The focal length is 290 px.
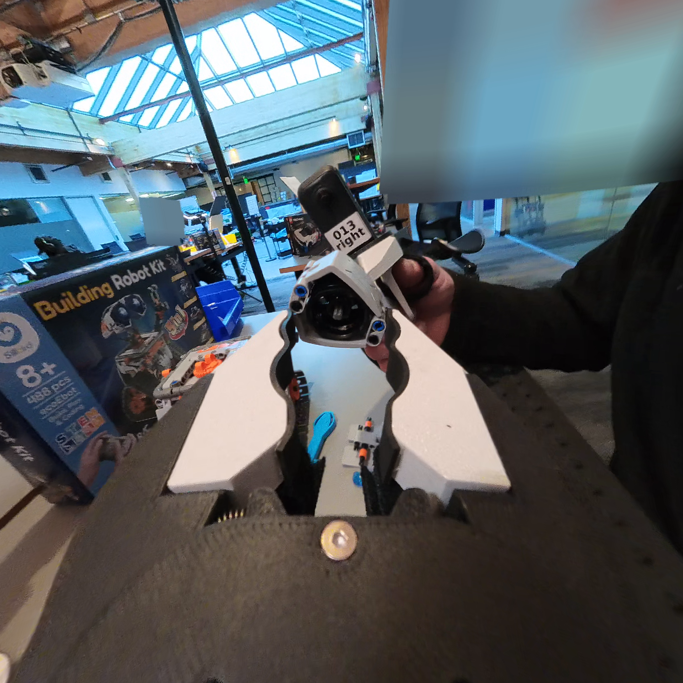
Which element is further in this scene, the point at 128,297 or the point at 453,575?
the point at 128,297

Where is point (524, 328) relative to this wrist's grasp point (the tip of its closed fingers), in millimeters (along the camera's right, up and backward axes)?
(216, 0, -186)

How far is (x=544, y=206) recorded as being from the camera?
140.43 inches

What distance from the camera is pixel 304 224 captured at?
1.85 meters

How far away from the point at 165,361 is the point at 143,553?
0.45 m

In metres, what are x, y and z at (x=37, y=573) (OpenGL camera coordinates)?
(-0.276, -0.211, -0.260)

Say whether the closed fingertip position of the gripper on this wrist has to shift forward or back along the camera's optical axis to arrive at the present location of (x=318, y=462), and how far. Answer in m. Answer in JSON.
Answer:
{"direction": "forward", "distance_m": 0.149}

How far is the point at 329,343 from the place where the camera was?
146 millimetres

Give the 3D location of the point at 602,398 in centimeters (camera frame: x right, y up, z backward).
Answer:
(112.8, -24.9, -124.0)

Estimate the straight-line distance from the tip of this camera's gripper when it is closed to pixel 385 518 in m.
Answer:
0.11

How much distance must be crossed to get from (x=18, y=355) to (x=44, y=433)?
0.08 metres

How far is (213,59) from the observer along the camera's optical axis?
4.78 metres

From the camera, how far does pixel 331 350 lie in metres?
0.51

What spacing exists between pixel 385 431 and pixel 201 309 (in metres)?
0.55

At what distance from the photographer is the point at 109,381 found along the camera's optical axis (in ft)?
1.14

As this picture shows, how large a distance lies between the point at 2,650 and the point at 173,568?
0.34 m

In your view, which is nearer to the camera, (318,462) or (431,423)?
(431,423)

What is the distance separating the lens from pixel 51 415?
28.5cm

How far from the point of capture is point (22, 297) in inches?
10.70

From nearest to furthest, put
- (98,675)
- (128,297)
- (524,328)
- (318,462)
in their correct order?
(98,675) → (318,462) → (524,328) → (128,297)

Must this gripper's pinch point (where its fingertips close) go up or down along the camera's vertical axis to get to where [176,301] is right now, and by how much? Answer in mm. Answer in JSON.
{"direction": "up", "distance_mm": 50}

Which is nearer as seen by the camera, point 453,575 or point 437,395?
point 453,575

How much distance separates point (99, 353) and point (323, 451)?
288 mm

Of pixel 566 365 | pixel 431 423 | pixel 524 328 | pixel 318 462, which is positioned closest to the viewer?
pixel 431 423

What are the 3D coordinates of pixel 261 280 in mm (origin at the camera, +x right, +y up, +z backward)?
(-456, 348, -1635)

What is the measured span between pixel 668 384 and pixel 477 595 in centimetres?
26.9

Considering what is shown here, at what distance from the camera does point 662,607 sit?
0.15m
